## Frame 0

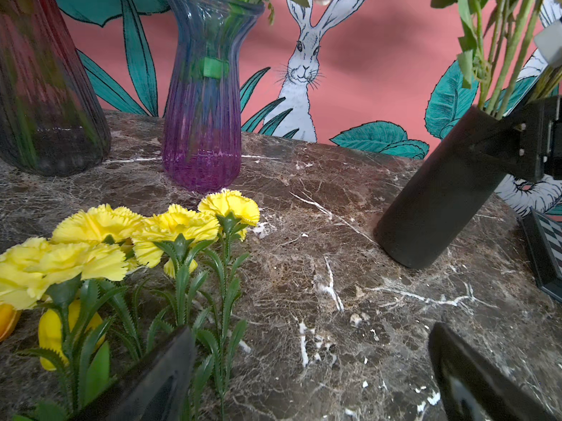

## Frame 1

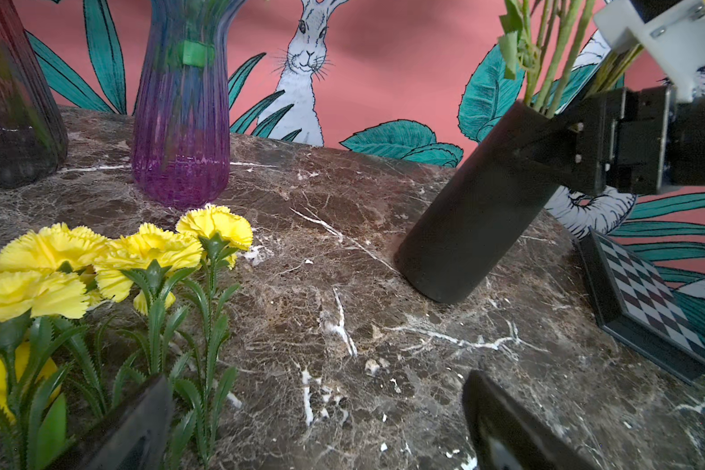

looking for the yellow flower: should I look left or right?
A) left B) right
A
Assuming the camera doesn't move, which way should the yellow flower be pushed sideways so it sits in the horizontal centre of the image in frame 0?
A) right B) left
A
